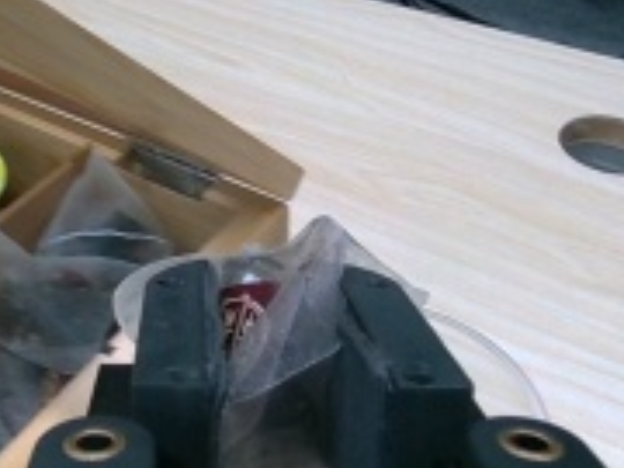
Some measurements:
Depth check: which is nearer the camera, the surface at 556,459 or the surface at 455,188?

the surface at 556,459

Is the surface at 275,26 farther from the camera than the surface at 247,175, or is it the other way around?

the surface at 275,26

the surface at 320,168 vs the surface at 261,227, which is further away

the surface at 320,168

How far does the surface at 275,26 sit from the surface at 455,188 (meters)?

roughly 0.185 metres

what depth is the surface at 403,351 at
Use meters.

roughly 0.082 metres

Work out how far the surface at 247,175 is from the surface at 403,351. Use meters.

roughly 0.150 metres

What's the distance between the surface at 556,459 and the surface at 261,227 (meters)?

roughly 0.179 metres

